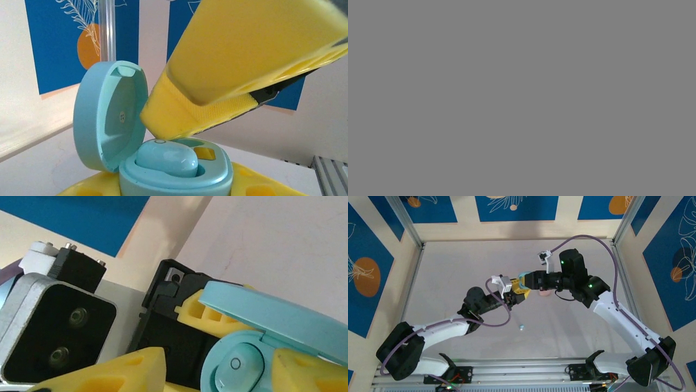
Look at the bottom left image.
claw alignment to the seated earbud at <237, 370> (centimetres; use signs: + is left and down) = [-0.7, 0.8]
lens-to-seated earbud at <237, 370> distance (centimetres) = 10.0
